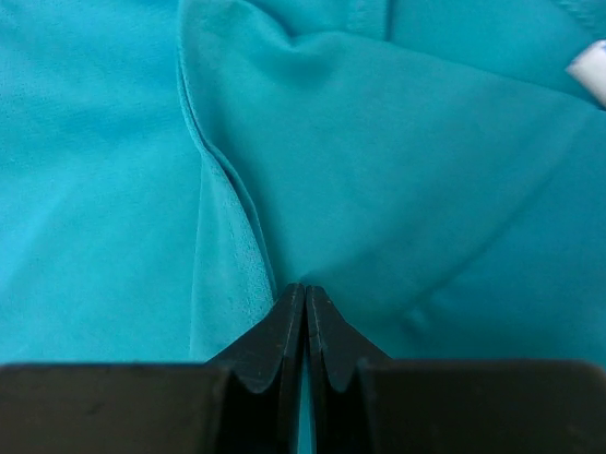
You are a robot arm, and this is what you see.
The image puts pixel (x=249, y=250) at a depth of 5.8 in.
The distance between the camera and pixel (x=192, y=106) comes out to 6.1 in.
Looking through the camera, pixel (x=280, y=146) is about 6.0 in away.
